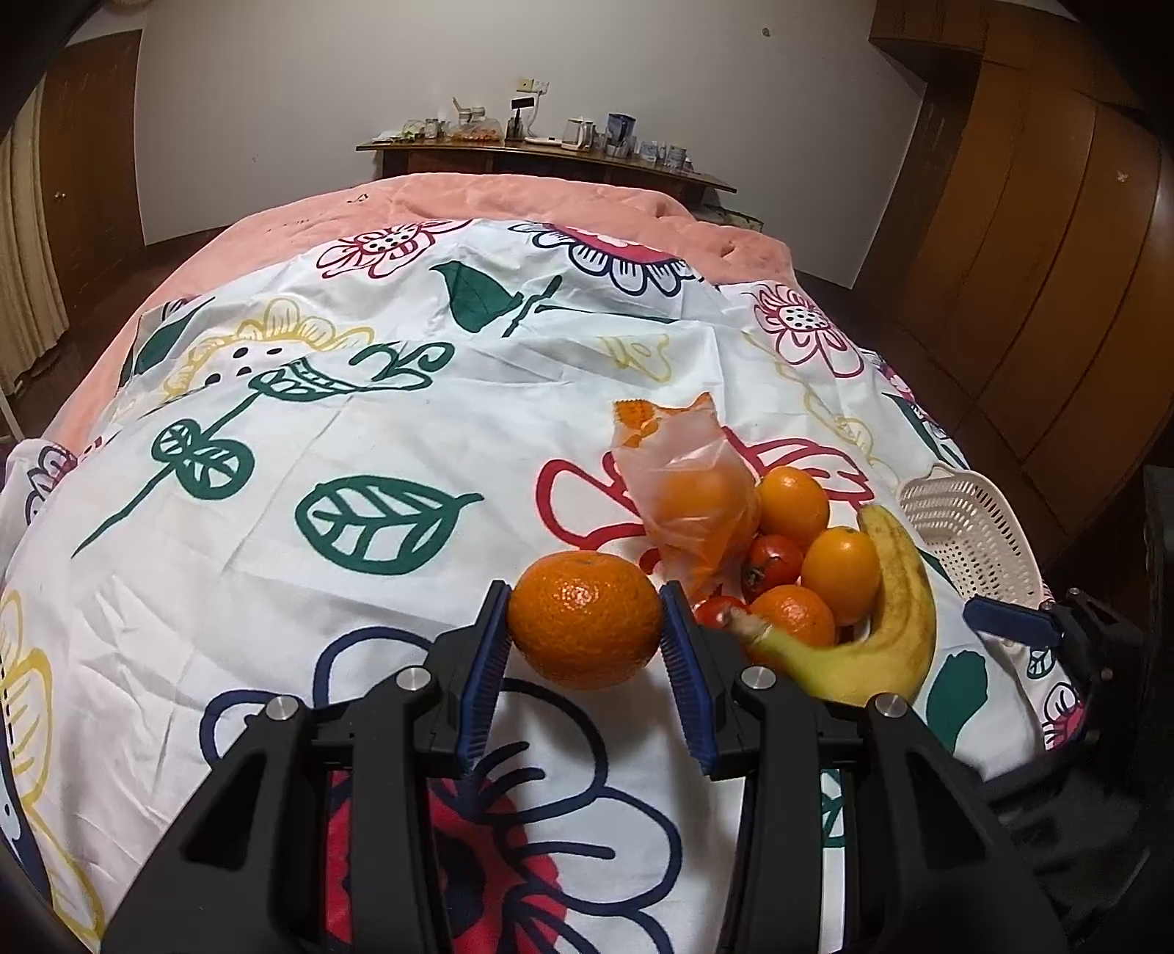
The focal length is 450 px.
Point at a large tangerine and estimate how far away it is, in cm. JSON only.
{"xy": [585, 621], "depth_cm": 10.2}
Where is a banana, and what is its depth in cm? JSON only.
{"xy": [880, 630], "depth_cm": 14.0}
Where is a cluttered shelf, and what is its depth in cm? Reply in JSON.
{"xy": [543, 150], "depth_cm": 183.3}
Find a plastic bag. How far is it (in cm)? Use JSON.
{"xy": [682, 483], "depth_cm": 17.1}
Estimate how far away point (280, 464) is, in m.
0.14
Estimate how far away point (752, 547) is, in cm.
19.5
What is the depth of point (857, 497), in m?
0.23
